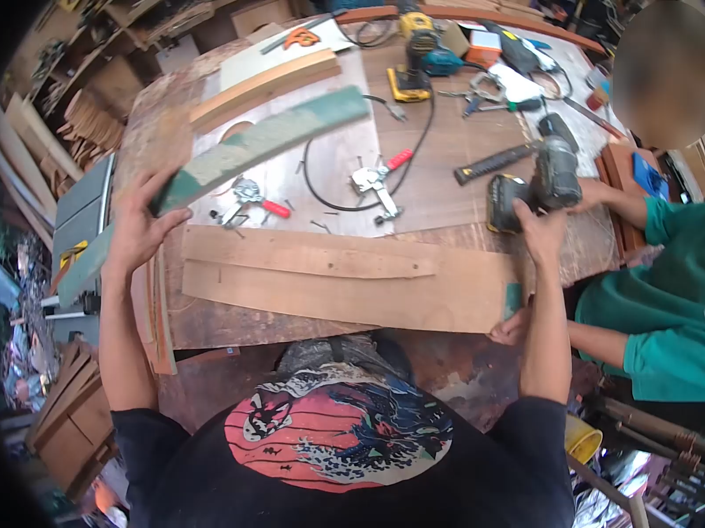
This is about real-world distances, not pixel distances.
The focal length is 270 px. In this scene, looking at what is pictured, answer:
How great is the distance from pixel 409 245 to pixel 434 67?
446mm

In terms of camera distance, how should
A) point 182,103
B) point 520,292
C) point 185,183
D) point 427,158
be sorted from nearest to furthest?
1. point 185,183
2. point 520,292
3. point 427,158
4. point 182,103

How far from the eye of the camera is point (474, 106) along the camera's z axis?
524 millimetres

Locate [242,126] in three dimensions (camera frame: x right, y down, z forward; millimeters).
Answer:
(-277, -334, 566)

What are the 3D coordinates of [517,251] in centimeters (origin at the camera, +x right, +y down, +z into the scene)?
(34.9, -2.6, 49.9)

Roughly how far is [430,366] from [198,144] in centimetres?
135.1

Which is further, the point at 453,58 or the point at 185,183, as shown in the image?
the point at 453,58

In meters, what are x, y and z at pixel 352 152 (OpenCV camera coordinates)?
(-0.003, -0.233, 0.538)

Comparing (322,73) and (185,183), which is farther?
(322,73)

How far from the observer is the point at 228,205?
0.550 meters

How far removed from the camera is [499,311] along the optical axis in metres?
0.471

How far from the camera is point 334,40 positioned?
0.554 meters

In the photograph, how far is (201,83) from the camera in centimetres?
62.5

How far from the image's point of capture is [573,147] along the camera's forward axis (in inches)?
17.55

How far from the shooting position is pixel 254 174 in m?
0.562

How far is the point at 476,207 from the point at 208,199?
2.038 ft

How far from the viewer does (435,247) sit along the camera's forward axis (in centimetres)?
47.5

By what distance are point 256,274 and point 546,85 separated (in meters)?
0.949

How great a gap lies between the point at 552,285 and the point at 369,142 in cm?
45.0

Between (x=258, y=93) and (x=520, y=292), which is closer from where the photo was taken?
(x=520, y=292)

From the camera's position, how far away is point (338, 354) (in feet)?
1.728

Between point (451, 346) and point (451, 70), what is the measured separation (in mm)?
1202

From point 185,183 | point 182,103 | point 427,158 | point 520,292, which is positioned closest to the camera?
point 185,183
